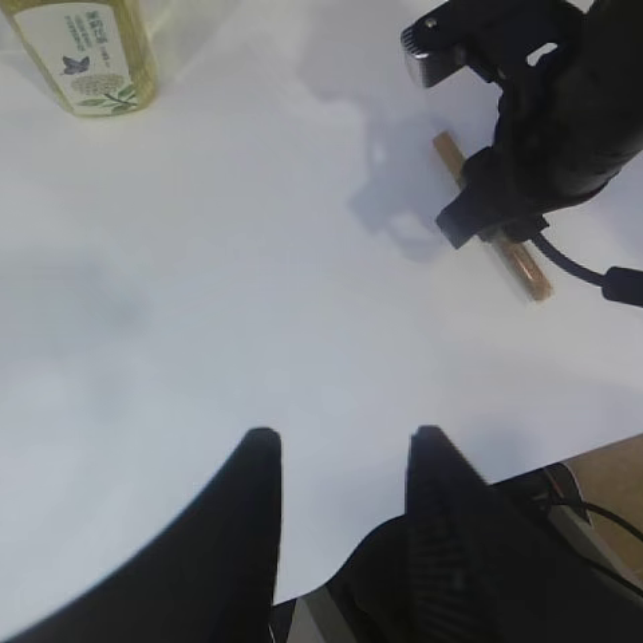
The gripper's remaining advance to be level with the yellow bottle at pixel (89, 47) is 25.6 centimeters.
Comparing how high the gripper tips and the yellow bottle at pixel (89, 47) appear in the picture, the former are lower.
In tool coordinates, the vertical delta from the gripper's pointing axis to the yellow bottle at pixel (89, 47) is 7.2 centimeters up.
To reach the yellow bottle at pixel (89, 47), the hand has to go left.
